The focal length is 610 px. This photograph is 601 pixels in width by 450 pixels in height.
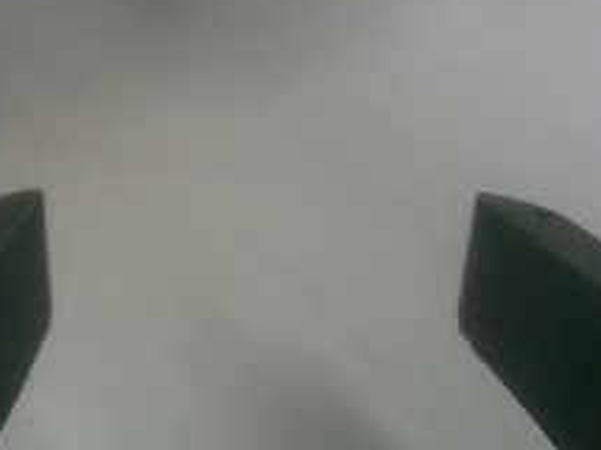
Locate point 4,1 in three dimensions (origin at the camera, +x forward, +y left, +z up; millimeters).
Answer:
(245, 130, 98)

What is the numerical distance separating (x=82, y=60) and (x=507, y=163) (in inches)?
6.06

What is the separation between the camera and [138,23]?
0.235 meters

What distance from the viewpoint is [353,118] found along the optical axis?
0.204 metres

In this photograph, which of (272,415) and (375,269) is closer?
(272,415)

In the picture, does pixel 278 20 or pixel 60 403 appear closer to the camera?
pixel 60 403

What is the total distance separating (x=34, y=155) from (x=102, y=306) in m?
0.065

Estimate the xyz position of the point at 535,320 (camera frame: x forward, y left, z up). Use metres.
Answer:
(0.089, -0.031, -0.013)

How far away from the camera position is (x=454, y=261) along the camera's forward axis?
173mm

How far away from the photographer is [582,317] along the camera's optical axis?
8.0 cm

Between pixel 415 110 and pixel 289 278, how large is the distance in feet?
0.252

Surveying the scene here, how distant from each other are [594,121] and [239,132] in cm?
11.1

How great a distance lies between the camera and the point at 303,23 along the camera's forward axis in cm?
23.4

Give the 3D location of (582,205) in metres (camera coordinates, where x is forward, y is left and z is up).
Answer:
(0.185, -0.078, 0.006)

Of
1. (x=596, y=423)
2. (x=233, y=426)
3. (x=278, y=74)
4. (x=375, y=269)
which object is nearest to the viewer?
(x=596, y=423)

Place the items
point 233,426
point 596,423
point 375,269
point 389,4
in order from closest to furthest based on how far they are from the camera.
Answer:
1. point 596,423
2. point 233,426
3. point 375,269
4. point 389,4

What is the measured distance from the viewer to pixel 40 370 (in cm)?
14.9

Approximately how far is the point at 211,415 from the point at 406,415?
4.5 centimetres

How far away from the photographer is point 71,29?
232 mm

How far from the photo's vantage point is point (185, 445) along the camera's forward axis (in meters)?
0.141

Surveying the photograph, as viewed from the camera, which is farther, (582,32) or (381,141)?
(582,32)

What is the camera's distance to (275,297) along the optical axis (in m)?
0.164

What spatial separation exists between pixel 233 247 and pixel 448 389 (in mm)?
65
